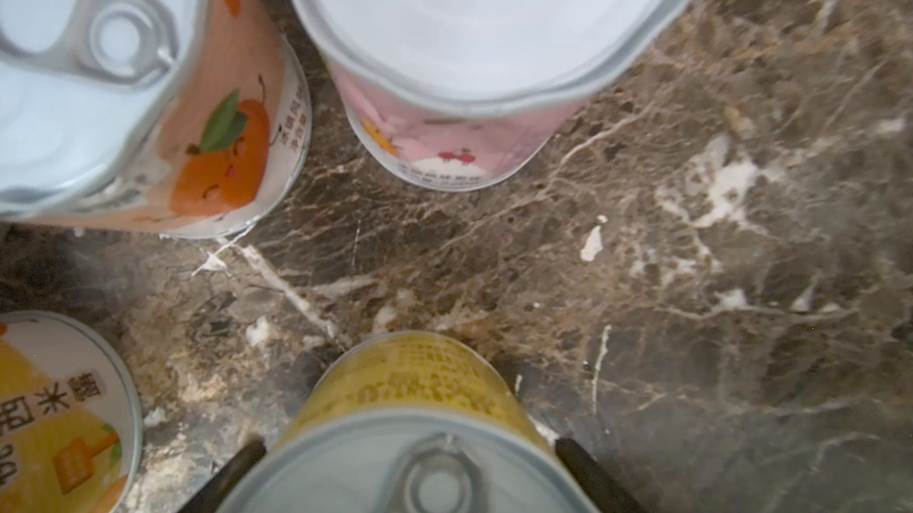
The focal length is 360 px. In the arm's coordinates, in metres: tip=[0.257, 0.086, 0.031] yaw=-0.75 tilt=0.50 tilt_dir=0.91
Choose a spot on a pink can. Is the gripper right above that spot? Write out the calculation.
Pink can: at (471, 38)
Where the gripper would land: (408, 422)
Offset right in the image ≈ 0.013 m
Offset up in the image ≈ 0.082 m
Image right, in the arm's axes = (cos(yaw), sin(yaw)) = (cos(-0.75), sin(-0.75)) = (0.732, -0.682)
Image up, in the arm's axes = (-sin(yaw), cos(yaw)) = (0.682, 0.732)
Move = offset right × image right + offset up × image up = 0.013 × (0.732, -0.682) + 0.082 × (0.682, 0.732) = (0.065, 0.051) m
Goal = tip + move = (0.257, 0.086) + (0.065, 0.051) = (0.322, 0.137) m
Distance to move = √(0.065² + 0.051²) = 0.083 m
Lined up (within 0.02 m)? 0.083 ≥ 0.02, so no
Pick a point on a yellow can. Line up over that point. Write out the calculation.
Yellow can: at (18, 396)
Where the gripper would land: (408, 422)
Offset right in the image ≈ -0.098 m
Offset up in the image ≈ 0.017 m
Image right, in the arm's axes = (cos(yaw), sin(yaw)) = (cos(-0.75), sin(-0.75)) = (0.732, -0.682)
Image up, in the arm's axes = (-sin(yaw), cos(yaw)) = (0.682, 0.732)
Move = offset right × image right + offset up × image up = -0.098 × (0.732, -0.682) + 0.017 × (0.682, 0.732) = (-0.060, 0.079) m
Goal = tip + move = (0.257, 0.086) + (-0.060, 0.079) = (0.197, 0.165) m
Distance to move = √((-0.060)² + 0.079²) = 0.099 m
Lined up before moving (within 0.02 m)? 0.099 ≥ 0.02, so no
